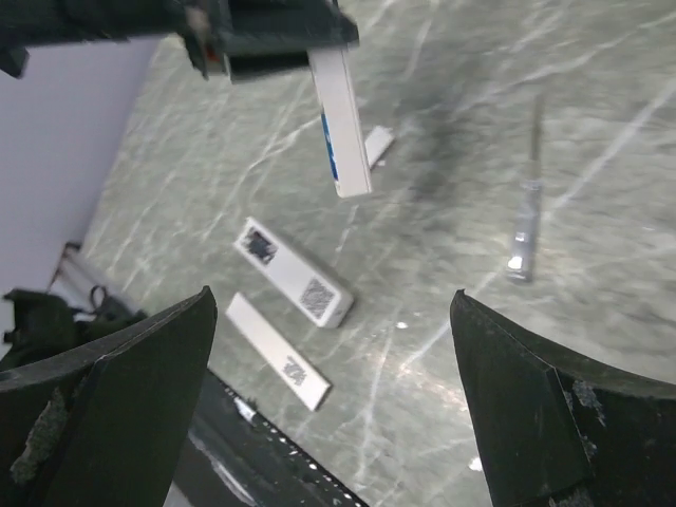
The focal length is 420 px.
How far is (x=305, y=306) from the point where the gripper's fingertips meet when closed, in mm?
210

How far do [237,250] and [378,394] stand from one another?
0.224m

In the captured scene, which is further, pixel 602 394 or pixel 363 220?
pixel 363 220

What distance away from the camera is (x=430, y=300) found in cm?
31.5

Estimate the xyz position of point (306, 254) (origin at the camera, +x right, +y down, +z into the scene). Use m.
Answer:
(-0.037, 0.003, 0.395)

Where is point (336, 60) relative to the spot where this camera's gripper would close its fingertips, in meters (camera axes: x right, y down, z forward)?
(0.000, -0.133, 0.100)

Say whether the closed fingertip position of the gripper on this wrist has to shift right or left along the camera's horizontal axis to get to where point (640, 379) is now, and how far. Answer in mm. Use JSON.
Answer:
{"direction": "right", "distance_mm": 60}

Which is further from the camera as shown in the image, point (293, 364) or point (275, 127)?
point (275, 127)

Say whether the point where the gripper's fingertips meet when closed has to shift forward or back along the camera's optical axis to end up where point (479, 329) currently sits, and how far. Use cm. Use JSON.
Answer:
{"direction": "back", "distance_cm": 3.1}

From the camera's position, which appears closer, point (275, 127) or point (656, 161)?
point (656, 161)

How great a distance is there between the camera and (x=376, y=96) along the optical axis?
15.20 inches

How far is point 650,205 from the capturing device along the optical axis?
0.811 feet

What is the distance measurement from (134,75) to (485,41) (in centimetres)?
60.4

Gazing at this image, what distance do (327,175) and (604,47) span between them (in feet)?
0.780

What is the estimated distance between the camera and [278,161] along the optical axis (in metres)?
0.445

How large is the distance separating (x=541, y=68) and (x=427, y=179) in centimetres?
11.4

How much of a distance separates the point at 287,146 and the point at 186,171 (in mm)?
180

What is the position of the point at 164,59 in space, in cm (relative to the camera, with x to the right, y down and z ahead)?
(-28.6, -30.2, 64.8)

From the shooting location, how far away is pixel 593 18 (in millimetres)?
288

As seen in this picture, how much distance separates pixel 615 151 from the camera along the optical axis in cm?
26.4

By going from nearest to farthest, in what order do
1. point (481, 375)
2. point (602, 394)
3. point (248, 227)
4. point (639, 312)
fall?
point (602, 394), point (481, 375), point (639, 312), point (248, 227)

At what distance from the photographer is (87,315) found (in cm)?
60.0

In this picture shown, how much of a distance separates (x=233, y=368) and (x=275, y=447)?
92 millimetres

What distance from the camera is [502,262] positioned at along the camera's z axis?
0.290m

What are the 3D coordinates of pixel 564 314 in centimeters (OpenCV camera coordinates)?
(13.9, 4.0, 26.1)

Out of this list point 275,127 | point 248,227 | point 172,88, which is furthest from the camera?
point 172,88

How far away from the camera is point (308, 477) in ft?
1.121
